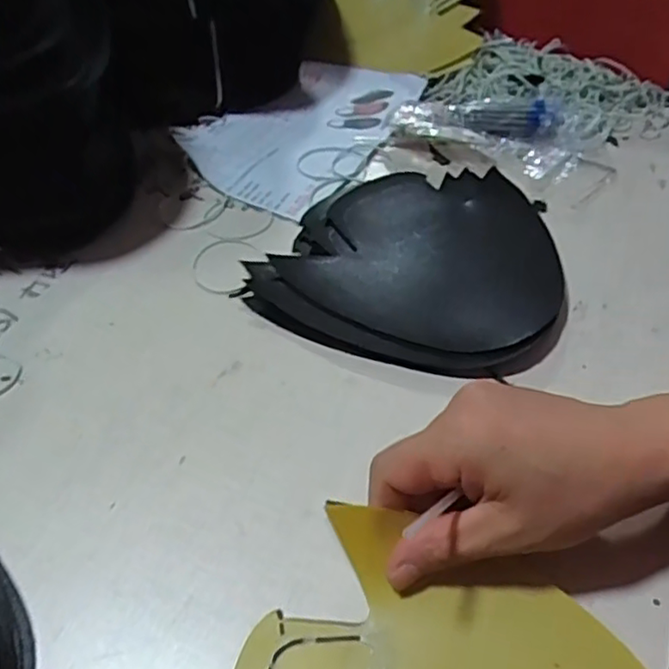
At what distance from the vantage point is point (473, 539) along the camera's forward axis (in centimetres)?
27.5

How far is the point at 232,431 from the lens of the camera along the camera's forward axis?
1.197 ft

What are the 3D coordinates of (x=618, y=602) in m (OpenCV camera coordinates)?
(0.128, 0.121, 0.294)

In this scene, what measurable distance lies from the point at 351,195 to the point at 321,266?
0.075 metres

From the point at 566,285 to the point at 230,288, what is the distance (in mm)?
220

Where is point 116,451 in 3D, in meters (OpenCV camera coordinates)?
(-0.120, 0.064, 0.357)

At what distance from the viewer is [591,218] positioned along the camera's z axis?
1.527ft

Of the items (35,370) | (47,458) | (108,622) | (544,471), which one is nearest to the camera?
(544,471)

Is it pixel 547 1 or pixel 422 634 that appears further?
pixel 547 1

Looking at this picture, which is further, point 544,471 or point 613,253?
point 613,253

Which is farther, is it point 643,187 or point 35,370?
point 643,187

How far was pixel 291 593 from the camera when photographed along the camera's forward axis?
11.91 inches

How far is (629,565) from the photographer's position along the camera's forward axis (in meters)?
0.307

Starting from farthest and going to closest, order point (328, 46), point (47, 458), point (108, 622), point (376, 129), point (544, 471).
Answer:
1. point (328, 46)
2. point (376, 129)
3. point (47, 458)
4. point (108, 622)
5. point (544, 471)

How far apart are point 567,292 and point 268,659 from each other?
0.281 metres

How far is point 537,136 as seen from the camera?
1.705ft

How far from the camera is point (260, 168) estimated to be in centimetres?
51.7

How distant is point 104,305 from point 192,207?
11.3 cm

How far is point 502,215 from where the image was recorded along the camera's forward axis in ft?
1.506

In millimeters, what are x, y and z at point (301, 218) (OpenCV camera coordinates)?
(-25, -86, 483)

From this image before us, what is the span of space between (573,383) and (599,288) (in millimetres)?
75

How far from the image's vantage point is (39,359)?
1.315ft

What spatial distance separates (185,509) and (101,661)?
0.077 meters
